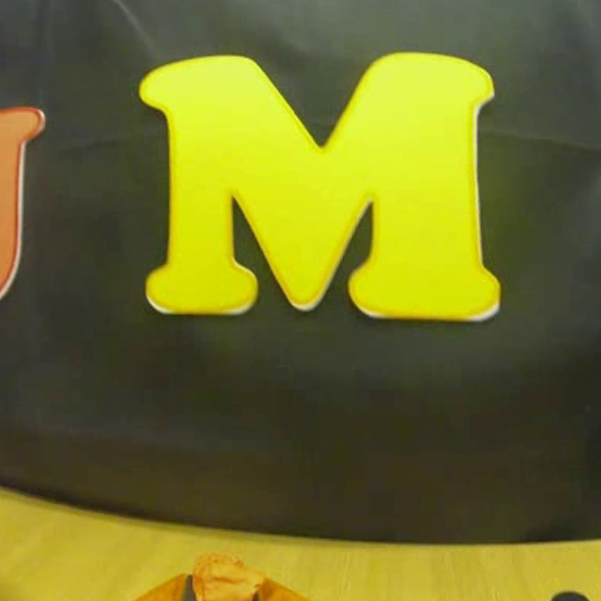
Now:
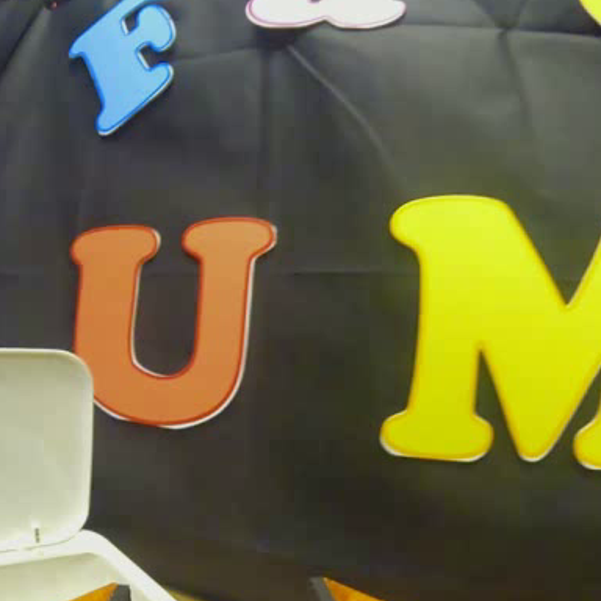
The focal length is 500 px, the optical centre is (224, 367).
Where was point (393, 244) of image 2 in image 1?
[144, 109]
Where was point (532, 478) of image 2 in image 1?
[316, 331]
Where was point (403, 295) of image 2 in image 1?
[156, 155]
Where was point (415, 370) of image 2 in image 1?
[171, 224]
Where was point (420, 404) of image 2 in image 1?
[179, 258]
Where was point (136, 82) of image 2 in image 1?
out of view
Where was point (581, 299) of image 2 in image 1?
[338, 141]
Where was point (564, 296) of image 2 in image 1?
[318, 139]
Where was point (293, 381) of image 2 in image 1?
[62, 254]
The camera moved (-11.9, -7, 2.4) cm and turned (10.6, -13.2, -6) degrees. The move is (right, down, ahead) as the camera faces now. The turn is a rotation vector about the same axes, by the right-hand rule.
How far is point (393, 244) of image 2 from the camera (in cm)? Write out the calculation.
Same point in image 1: (144, 109)
Lens distortion: too large to triangulate
Depth ~ 49.2 cm
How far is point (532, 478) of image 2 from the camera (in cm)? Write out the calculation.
Same point in image 1: (316, 331)
Lens distortion: too large to triangulate
Depth ~ 42.9 cm
